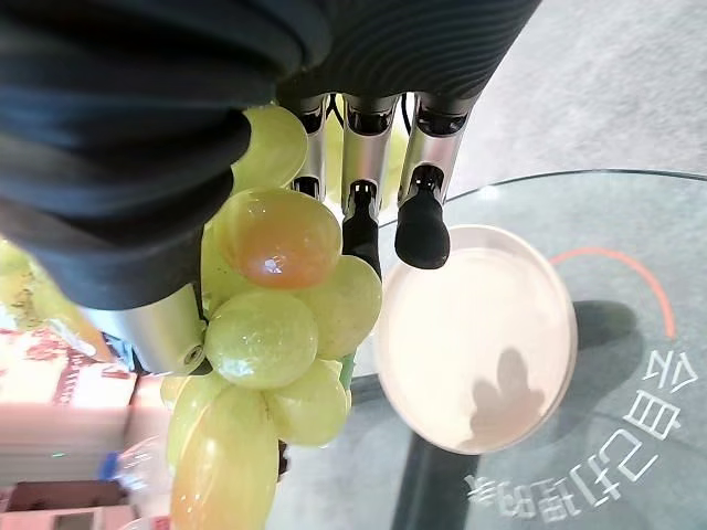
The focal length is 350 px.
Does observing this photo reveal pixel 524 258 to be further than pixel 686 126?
No

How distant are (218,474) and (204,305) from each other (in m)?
0.040

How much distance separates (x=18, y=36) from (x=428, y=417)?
32.6 cm

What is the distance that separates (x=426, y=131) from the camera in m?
0.124

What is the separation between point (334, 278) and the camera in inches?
3.75

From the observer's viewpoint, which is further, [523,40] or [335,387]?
[523,40]

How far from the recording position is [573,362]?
24.0cm

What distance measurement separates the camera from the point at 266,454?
3.50 inches

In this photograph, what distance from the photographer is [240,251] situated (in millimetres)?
86

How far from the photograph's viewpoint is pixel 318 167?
0.140 metres

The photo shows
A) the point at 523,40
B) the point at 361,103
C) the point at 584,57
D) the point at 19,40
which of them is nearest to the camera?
the point at 19,40

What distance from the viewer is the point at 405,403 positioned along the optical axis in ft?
1.047

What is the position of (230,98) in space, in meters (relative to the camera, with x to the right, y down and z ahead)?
(-0.016, -0.027, 0.052)

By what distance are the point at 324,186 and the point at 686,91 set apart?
75.5cm

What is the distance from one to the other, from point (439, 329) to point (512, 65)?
32.87 inches

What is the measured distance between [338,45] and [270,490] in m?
0.107

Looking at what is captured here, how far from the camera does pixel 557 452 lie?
0.851ft

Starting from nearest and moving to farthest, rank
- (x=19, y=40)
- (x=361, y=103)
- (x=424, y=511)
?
(x=19, y=40), (x=361, y=103), (x=424, y=511)

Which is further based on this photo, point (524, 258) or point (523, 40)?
point (523, 40)

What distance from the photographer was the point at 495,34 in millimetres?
71

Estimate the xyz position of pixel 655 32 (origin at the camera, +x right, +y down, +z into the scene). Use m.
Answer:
(0.571, -0.453, 0.620)

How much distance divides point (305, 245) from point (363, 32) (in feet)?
0.149

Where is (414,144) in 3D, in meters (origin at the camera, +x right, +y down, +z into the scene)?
(0.028, -0.052, 0.132)
